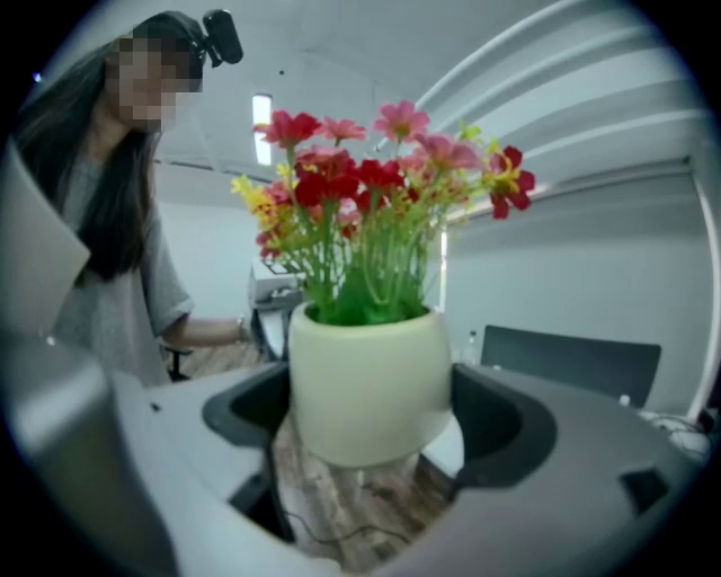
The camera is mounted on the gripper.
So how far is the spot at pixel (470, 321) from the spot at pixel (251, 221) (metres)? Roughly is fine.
Approximately 4.02 metres
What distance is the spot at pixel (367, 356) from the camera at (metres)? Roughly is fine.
Approximately 0.05 metres
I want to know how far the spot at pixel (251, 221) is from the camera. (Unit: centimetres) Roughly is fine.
Approximately 309 centimetres
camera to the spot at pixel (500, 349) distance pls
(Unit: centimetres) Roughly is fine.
Approximately 63 centimetres
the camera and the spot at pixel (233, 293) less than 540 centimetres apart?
Yes
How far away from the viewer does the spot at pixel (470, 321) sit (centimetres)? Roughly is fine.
Approximately 107 centimetres
